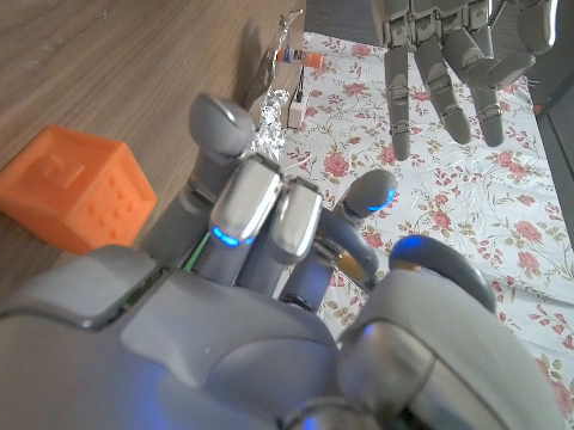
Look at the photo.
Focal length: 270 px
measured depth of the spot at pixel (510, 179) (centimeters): 85.4
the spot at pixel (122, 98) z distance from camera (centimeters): 21.1
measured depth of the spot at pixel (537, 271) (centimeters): 70.6
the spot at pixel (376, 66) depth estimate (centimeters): 109.1
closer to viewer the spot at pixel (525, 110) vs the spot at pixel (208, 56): spot at pixel (208, 56)
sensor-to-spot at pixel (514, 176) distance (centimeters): 86.2
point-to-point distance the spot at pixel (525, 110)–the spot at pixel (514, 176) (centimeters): 31.7
